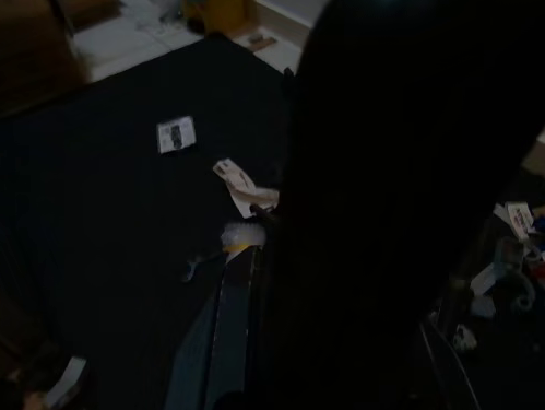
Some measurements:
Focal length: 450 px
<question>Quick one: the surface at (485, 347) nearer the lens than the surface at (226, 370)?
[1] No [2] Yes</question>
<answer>[1] No</answer>
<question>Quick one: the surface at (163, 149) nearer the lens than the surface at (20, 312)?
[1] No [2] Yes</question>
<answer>[1] No</answer>
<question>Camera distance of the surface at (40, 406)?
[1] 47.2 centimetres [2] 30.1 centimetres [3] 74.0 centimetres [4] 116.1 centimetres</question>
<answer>[3] 74.0 centimetres</answer>
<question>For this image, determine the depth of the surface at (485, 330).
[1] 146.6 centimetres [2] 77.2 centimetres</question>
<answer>[2] 77.2 centimetres</answer>
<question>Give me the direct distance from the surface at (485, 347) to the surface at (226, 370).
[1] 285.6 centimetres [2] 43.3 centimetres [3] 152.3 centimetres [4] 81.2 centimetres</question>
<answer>[4] 81.2 centimetres</answer>
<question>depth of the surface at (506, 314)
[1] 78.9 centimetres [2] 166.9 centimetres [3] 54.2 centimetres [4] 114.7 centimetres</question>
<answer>[1] 78.9 centimetres</answer>
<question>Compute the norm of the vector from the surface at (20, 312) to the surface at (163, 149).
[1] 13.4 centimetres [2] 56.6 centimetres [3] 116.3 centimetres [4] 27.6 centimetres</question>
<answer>[2] 56.6 centimetres</answer>
